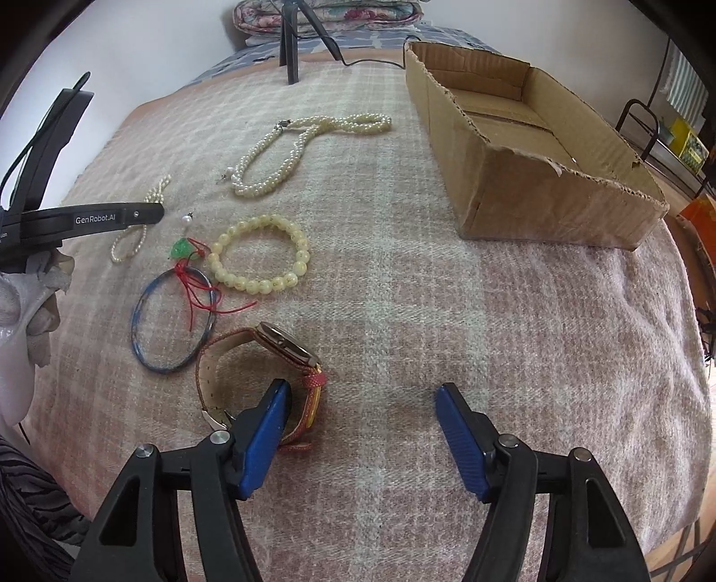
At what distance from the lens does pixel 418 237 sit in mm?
150

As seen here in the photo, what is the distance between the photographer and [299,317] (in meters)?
0.135

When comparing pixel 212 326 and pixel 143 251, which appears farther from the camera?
pixel 143 251

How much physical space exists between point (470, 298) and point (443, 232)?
44 mm

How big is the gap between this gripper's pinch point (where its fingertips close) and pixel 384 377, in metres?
0.015

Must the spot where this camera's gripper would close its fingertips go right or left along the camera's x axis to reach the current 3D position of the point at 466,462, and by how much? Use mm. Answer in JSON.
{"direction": "right", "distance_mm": 32}

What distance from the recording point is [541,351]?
119 millimetres

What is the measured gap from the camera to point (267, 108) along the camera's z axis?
0.244m

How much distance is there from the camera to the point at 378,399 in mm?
117

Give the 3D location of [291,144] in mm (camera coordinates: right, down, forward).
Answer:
(-59, -144, 200)

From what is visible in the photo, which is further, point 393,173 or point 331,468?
point 393,173

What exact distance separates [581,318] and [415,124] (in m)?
0.206

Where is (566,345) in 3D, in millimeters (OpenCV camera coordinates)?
(113, 18, 119)

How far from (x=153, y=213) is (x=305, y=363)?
0.189 m

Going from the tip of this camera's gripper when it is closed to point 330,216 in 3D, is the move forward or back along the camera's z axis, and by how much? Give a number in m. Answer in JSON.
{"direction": "forward", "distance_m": 0.031}

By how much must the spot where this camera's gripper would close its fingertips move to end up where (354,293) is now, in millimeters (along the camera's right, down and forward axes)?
(-4, -45, 9)

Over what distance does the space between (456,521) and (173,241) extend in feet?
0.797

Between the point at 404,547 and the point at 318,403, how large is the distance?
3.14 inches

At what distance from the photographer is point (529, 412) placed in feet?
0.356

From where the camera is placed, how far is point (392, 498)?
99 mm

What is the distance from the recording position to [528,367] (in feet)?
0.383

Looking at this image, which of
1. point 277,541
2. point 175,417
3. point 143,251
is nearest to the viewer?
point 277,541

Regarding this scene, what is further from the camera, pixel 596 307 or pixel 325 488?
pixel 596 307

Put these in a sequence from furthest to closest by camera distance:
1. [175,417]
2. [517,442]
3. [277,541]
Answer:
[175,417] > [277,541] > [517,442]

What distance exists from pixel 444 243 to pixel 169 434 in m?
0.188

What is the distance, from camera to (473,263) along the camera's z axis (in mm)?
142

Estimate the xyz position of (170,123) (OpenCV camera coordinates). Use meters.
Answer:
(-0.303, -0.301, 0.282)
